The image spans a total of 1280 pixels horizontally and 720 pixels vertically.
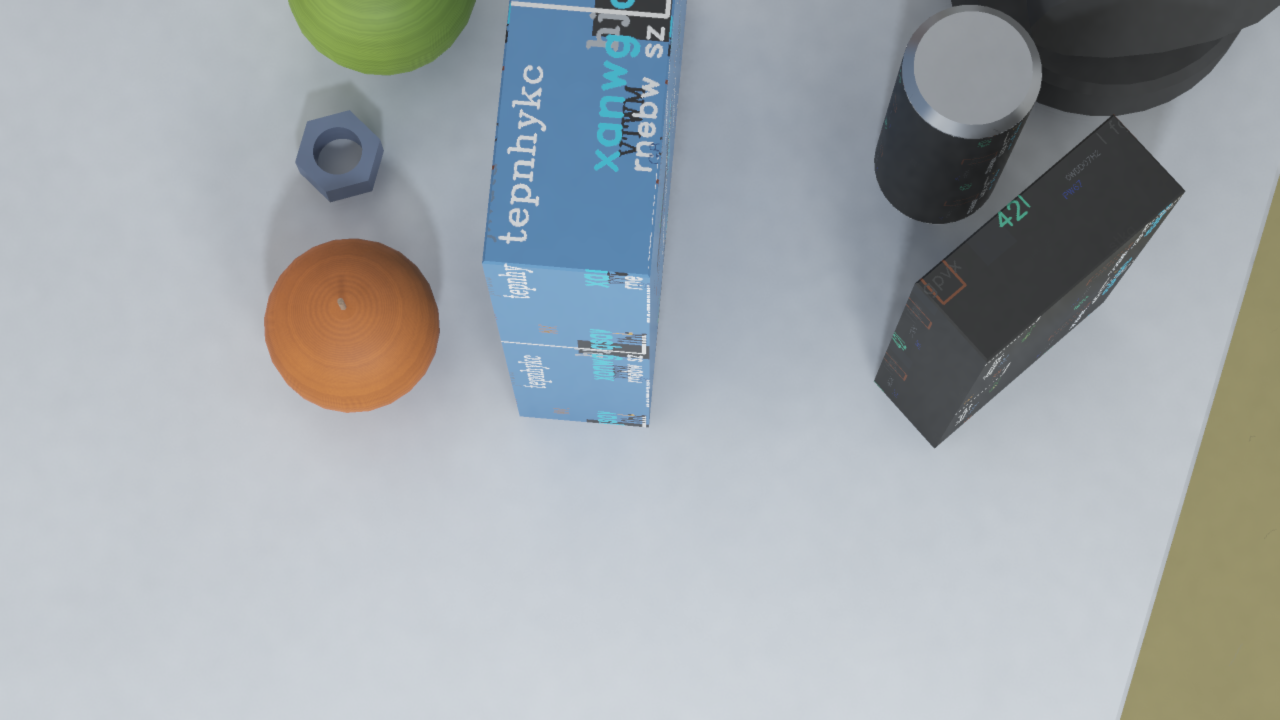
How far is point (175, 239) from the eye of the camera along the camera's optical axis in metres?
1.127

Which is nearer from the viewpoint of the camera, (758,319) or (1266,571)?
(758,319)

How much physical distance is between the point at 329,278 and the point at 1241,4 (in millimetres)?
375

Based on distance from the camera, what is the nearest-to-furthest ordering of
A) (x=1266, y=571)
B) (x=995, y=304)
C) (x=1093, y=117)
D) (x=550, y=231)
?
(x=550, y=231) < (x=995, y=304) < (x=1093, y=117) < (x=1266, y=571)

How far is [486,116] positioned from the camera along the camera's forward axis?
1.138m

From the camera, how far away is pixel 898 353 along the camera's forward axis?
1040 millimetres

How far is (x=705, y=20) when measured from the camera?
3.764ft

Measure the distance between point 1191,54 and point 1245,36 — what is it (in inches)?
2.00

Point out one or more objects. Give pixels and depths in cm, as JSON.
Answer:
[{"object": "box", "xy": [1024, 280], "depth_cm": 94.3}, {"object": "nut", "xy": [331, 132], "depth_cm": 112.5}]

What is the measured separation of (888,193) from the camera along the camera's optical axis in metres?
1.117

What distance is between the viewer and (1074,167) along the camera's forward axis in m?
0.951

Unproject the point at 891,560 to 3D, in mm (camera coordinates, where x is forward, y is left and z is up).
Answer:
(1098, -104, -83)

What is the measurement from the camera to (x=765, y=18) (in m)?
1.147

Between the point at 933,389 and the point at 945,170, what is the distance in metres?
0.087

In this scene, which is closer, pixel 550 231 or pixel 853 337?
pixel 550 231

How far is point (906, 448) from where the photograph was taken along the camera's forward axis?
3.635 ft

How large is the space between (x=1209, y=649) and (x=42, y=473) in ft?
3.224

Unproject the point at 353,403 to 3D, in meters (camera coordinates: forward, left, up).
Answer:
(1.070, 0.115, -0.018)
